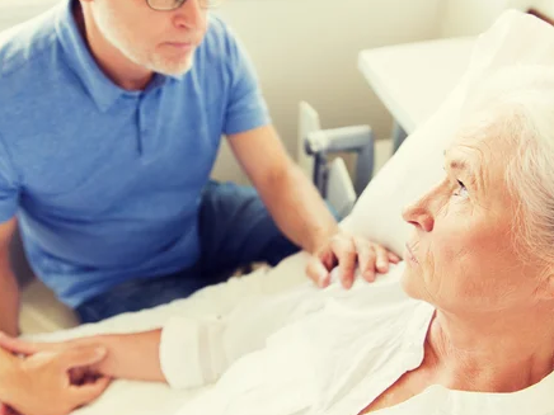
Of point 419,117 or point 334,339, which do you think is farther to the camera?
point 419,117

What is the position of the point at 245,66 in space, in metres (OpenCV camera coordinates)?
(-0.06, -0.29, 1.28)

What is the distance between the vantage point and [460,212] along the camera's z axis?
2.35ft

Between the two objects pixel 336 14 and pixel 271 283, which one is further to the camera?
pixel 336 14

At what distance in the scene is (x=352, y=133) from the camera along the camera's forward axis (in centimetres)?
142

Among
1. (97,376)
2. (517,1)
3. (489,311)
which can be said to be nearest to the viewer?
(489,311)

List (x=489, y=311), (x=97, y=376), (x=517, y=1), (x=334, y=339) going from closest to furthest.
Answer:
(x=489, y=311) → (x=334, y=339) → (x=97, y=376) → (x=517, y=1)

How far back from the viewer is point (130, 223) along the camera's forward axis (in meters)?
1.29

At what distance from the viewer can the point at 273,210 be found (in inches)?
52.5

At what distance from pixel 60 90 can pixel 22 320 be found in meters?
0.62

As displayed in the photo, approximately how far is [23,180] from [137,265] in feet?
1.10

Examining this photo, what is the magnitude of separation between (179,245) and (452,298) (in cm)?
80

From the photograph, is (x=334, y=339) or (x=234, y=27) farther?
(x=234, y=27)

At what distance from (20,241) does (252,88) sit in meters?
0.73

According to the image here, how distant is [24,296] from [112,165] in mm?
488

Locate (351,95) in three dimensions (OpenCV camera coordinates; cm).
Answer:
(21, -32, 179)

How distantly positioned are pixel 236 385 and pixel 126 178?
1.58ft

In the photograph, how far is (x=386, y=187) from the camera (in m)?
1.04

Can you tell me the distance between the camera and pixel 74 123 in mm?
1111

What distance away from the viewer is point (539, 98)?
0.68m

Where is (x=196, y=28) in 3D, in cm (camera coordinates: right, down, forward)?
(-14, -30, 106)

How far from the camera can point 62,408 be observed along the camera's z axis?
1.03 metres

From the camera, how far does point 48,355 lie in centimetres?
106
